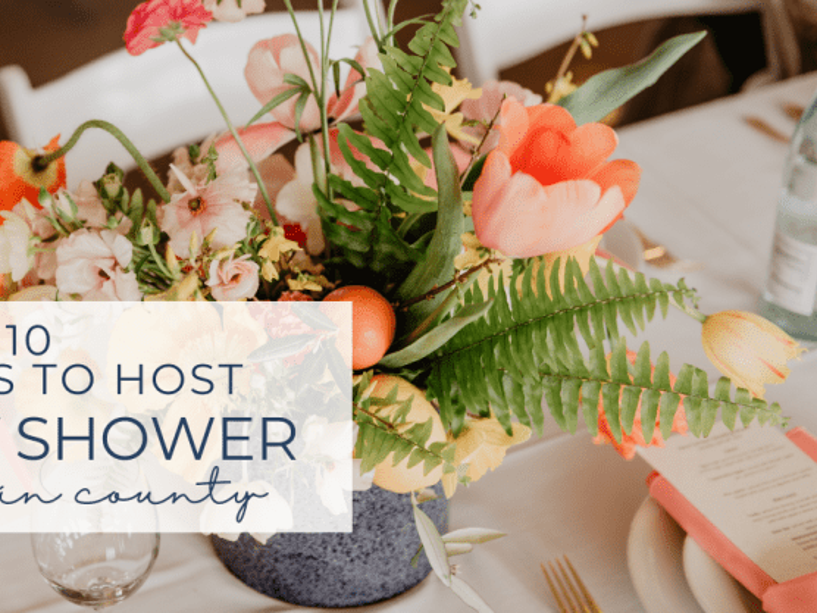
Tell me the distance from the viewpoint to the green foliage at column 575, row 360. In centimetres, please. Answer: 64.2 centimetres.
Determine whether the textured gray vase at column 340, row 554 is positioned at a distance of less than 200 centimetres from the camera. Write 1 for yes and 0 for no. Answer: 1
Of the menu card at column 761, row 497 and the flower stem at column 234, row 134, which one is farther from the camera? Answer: The menu card.
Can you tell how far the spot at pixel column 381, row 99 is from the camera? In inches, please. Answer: 25.3 inches.
